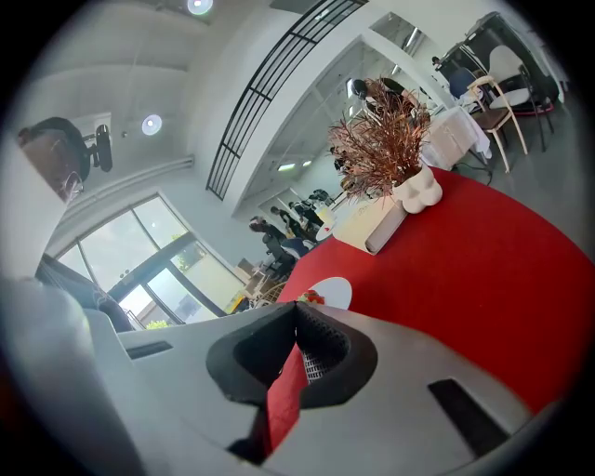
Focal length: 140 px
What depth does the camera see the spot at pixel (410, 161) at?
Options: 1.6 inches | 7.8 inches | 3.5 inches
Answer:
7.8 inches
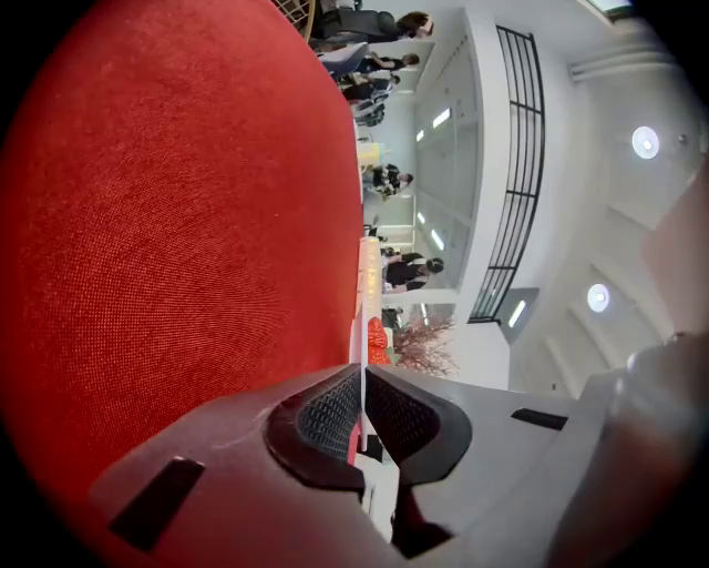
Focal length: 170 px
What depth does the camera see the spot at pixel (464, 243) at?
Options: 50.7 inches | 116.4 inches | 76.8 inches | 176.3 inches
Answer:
116.4 inches
